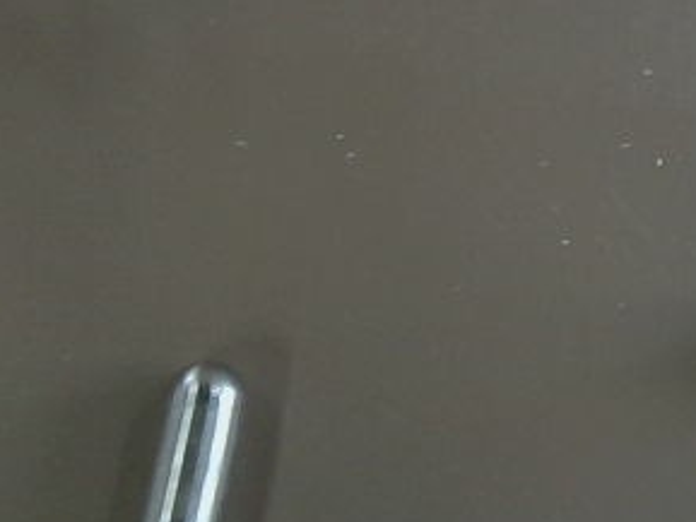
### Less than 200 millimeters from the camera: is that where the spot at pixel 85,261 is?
no

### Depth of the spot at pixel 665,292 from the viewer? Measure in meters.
0.366 meters, roughly.

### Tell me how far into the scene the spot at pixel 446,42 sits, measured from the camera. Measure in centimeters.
Looks like 37.1 centimeters.

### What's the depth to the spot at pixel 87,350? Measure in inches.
Looks like 14.6 inches.

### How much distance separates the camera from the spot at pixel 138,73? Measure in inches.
Around 14.7 inches.

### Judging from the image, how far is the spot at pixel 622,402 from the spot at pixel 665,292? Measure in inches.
Around 1.6 inches, point to point.

